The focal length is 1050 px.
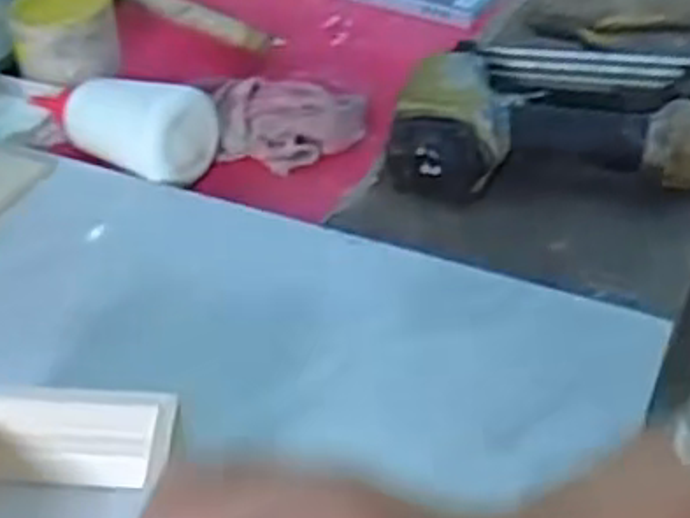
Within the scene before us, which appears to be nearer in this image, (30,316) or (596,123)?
(30,316)

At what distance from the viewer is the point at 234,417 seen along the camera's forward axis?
516 millimetres

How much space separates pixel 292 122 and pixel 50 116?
0.180 m

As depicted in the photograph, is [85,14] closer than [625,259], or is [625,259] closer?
[625,259]

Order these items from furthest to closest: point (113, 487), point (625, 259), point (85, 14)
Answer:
point (85, 14) > point (625, 259) > point (113, 487)

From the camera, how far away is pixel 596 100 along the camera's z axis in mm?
665

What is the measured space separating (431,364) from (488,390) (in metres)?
0.032

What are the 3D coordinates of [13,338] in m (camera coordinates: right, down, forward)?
(-0.176, 0.042, 0.550)

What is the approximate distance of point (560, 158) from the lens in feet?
2.072

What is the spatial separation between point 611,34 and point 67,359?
47.3 centimetres

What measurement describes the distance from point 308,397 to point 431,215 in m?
0.165

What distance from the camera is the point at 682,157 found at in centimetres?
61.0

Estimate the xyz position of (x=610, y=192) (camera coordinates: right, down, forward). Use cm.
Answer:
(15.7, -4.0, 62.6)

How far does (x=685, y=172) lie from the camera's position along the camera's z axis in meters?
0.615

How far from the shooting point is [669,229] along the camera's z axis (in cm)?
60.9

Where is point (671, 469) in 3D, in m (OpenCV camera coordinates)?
(0.099, 0.064, 0.322)

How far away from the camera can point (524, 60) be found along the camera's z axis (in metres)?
0.720

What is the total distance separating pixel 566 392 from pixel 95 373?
0.238m

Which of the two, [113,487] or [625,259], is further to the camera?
[625,259]

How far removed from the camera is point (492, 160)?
621mm

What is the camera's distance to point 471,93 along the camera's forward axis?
0.624 meters

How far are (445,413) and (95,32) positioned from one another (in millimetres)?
425

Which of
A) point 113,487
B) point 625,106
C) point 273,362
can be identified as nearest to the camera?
point 113,487
